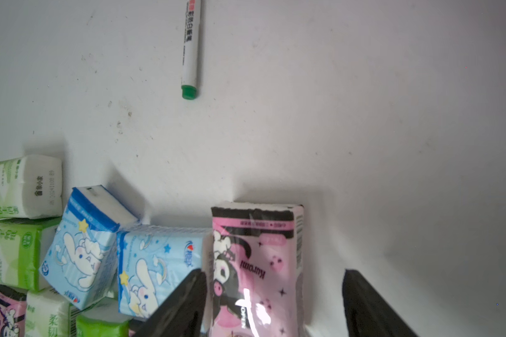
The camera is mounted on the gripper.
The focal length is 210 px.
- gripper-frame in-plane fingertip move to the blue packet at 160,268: Left by 0.069 m / down by 0.028 m
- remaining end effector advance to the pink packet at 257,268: 0.010 m
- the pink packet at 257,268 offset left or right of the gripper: Left by 0.006 m
